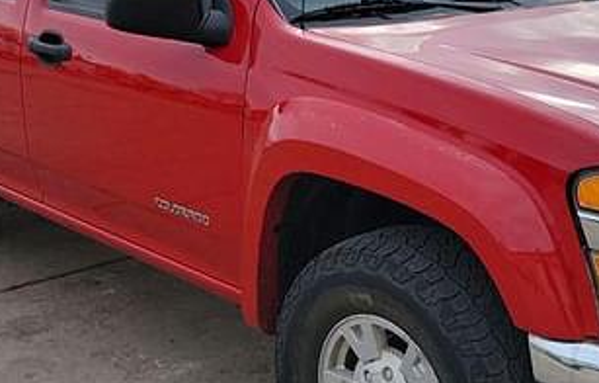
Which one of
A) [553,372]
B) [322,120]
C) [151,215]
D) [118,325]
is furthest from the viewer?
[118,325]

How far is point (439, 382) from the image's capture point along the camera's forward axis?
8.52 ft

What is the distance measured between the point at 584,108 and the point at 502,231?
336mm

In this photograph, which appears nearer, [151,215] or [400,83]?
[400,83]

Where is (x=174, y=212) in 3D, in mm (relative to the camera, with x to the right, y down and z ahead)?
(-386, 64, 3553)

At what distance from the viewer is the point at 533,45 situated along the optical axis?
2.98 metres

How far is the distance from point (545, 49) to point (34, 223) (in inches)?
139

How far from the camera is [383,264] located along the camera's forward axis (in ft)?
8.86

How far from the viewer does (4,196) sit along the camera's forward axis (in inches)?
180

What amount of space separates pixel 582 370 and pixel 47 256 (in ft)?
11.3

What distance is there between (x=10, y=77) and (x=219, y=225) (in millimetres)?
1271

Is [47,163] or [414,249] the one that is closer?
[414,249]

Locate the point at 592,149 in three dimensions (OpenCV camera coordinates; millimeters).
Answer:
(607, -87, 2306)

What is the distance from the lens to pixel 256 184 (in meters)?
3.11

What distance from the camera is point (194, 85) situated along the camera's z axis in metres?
3.33

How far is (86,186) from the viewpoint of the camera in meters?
3.97

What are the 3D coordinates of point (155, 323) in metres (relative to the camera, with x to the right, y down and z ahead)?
(-0.56, 0.51, 4.44)

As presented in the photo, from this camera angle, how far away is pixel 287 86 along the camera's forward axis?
3.03 meters

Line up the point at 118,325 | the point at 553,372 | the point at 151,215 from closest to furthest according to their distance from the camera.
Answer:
the point at 553,372 → the point at 151,215 → the point at 118,325

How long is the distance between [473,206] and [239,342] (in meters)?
1.94

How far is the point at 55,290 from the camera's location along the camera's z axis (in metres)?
4.84

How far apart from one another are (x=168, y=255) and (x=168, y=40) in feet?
2.36

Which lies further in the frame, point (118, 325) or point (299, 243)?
point (118, 325)
